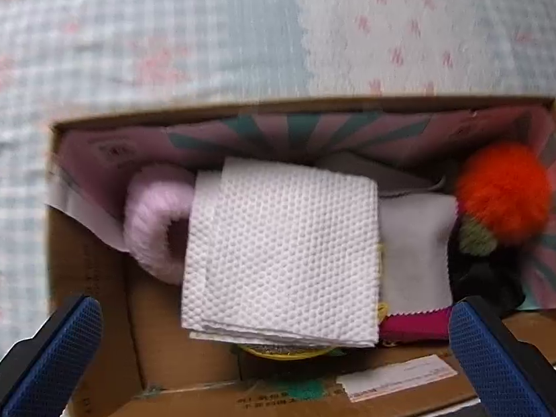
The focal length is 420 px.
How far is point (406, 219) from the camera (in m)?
0.25
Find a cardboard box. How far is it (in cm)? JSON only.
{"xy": [159, 389], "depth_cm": 25.2}
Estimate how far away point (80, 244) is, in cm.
21.7
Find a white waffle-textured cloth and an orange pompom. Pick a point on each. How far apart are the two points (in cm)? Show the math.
White waffle-textured cloth: pixel (282, 246), depth ≈ 21.9 cm
Orange pompom: pixel (502, 185), depth ≈ 24.0 cm
Offset in the image plane ≈ 14.6 cm
Depth offset = 24.0 − 21.9 = 2.1 cm
Straight-line distance = √(offset in the image plane² + depth offset²) = √(14.6² + 2.1²) = 14.8 cm
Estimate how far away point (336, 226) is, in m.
0.23
